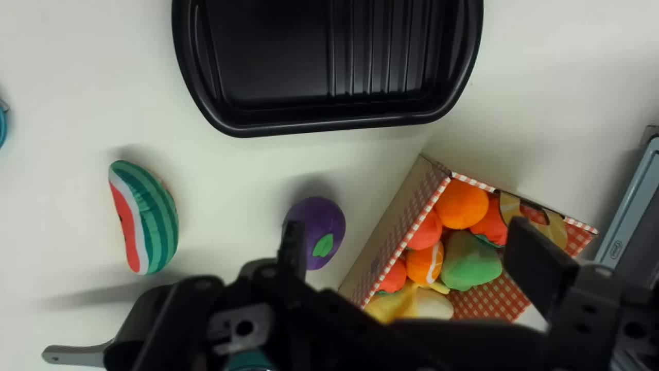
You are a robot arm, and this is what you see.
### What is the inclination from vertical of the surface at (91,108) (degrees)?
90

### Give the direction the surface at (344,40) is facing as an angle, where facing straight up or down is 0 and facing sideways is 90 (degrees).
1

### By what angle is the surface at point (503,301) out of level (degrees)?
76

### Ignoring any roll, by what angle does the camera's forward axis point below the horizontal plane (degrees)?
59

